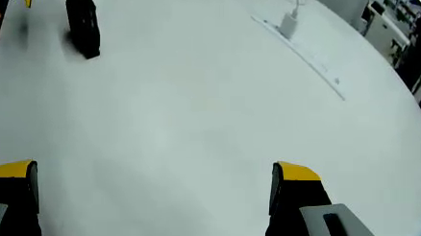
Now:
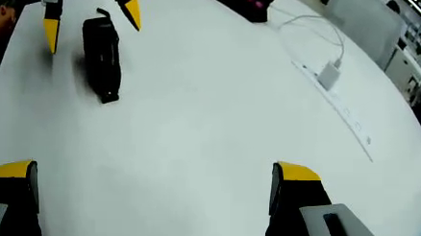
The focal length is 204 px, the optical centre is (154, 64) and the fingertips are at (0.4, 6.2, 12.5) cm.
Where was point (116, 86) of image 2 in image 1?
[96, 44]
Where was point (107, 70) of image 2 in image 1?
[89, 32]
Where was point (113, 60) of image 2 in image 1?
[93, 23]
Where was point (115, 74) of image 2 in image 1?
[95, 34]
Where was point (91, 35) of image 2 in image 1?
[73, 6]
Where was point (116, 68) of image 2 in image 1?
[96, 30]
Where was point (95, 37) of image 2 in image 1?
[76, 7]
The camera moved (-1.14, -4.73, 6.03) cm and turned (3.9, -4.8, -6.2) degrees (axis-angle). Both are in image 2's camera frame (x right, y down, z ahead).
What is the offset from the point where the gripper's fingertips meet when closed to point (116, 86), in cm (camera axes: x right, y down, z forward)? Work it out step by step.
Match in image 1: (96, 44)
Lens distortion: small
Corrected for the turn = (96, 44) rotated by (-3.9, 4.8, 6.2) degrees = (116, 53)
Parallax in y = 53 - 86 = -33 px
Pixels from centre = 53 - 64 = -11 px
Depth = (focal length * move down - pixels from centre * move ahead) / parallax = (204 * (-4.73) - (-11) * 6.03) / (-33) = (-964.92 - (-66.33)) / (-33) = -898.59 / (-33) = 27.2 cm
Right of the camera: about -5.3 cm
Down from the camera: about 3.0 cm
From the fingertips = (right, down, depth) - fingertips = (-5.3, 3.0, 27.2) - (0.4, 6.2, 12.5) = (-5.7, -3.2, 14.7) cm
If I closed now, would that point be between the fingertips? no
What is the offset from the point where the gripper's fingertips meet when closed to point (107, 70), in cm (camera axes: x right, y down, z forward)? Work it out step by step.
Match in image 1: (89, 32)
Lens distortion: too large to triangulate
Depth by eye: about 26.2 cm
Right of the camera: about -6.2 cm
Down from the camera: about 0.8 cm
From the fingertips = (right, down, depth) - fingertips = (-6.2, 0.8, 26.2) - (0.4, 6.2, 12.5) = (-6.6, -5.4, 13.7) cm
If I closed now, would that point be between the fingertips? no
